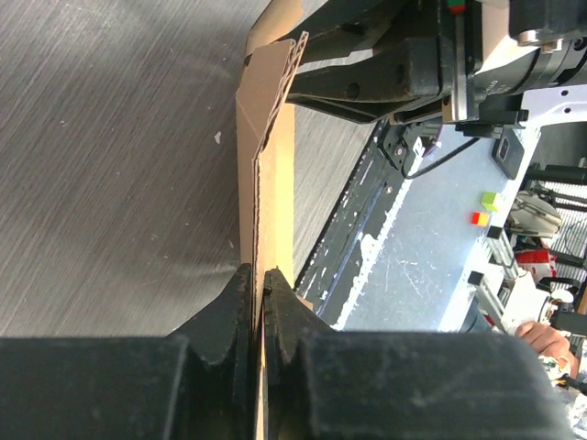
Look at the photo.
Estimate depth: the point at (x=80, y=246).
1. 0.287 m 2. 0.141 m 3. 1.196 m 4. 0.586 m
1
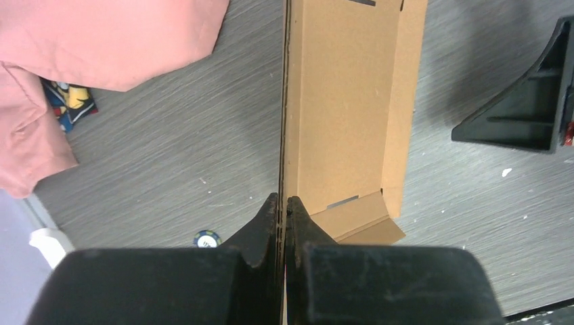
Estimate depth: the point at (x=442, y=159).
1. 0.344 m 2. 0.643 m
1
